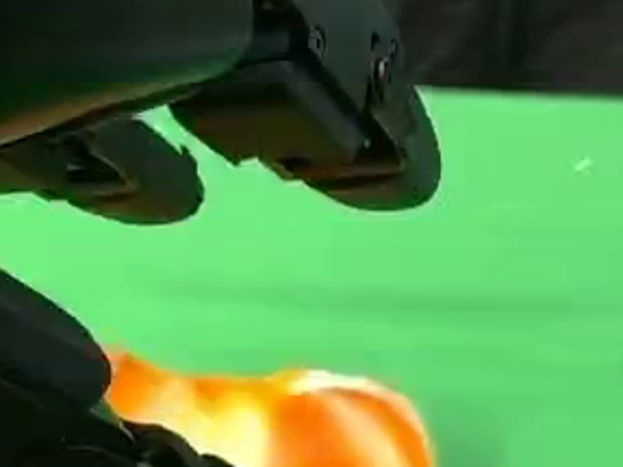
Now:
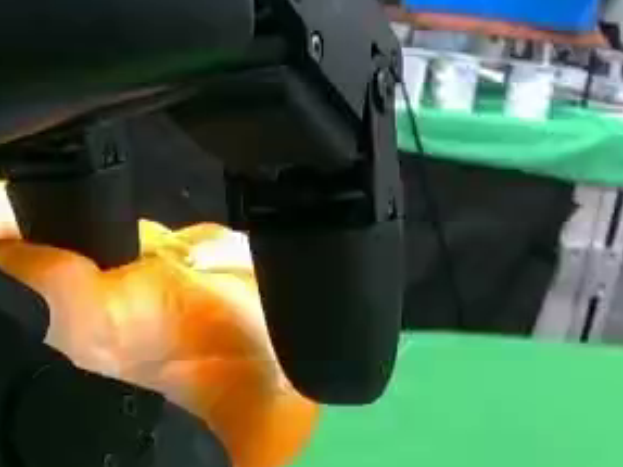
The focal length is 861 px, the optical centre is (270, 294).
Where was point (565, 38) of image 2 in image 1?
out of view
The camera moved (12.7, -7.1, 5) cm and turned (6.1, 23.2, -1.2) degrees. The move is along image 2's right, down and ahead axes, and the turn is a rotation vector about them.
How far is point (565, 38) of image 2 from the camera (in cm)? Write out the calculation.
Same point in image 1: out of view, so can't triangulate
Depth ≈ 101.0 cm
